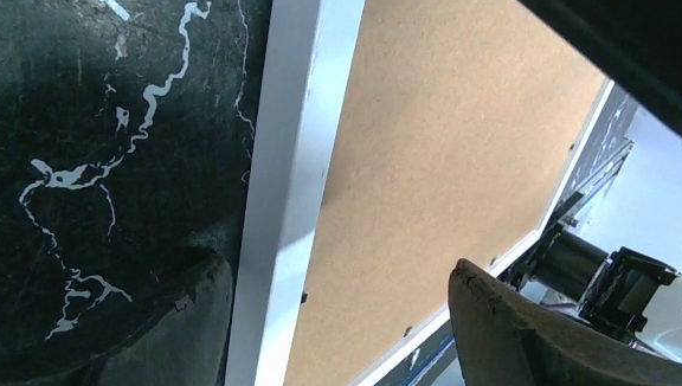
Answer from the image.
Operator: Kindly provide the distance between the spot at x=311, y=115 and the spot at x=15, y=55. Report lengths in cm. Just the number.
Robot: 6.3
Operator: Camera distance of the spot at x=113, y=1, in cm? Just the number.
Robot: 9.1
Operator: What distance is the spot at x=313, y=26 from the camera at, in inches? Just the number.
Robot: 4.5
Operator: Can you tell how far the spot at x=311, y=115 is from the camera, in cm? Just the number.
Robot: 12.6
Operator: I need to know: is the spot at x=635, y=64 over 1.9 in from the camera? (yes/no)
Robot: yes
